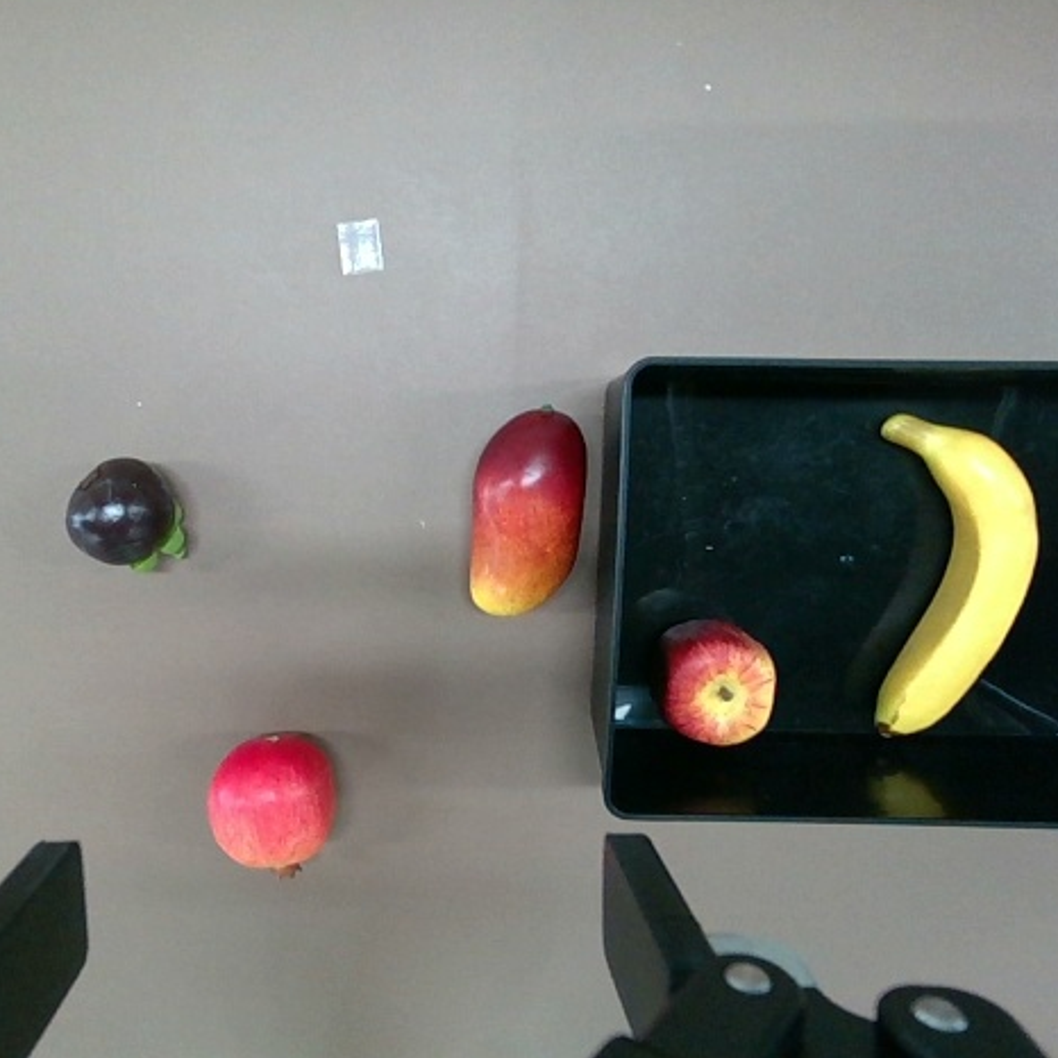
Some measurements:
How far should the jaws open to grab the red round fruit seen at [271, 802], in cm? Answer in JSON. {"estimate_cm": 7.7}
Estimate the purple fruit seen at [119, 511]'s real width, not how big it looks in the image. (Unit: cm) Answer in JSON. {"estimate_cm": 6.5}
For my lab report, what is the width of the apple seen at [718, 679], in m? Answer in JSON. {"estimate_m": 0.060}
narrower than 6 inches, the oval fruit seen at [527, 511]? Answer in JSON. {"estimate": true}
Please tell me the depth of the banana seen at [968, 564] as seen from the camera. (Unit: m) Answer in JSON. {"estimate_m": 0.509}
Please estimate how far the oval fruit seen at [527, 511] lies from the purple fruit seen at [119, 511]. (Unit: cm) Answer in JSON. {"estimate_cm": 22.8}
